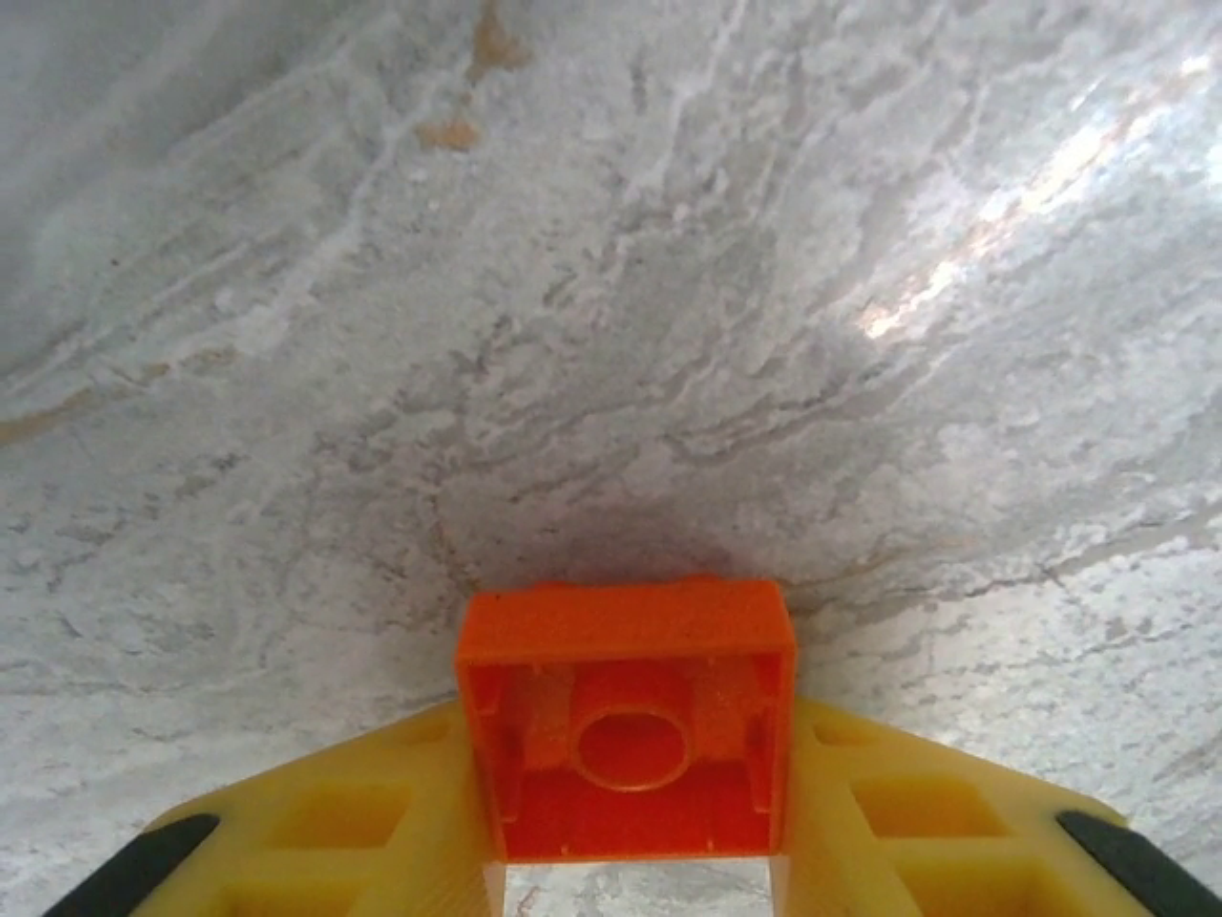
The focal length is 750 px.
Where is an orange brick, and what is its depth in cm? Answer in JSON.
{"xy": [629, 717], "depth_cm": 8.2}
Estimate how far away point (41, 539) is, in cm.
8.0
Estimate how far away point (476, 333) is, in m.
0.069
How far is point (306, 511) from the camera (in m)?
0.078
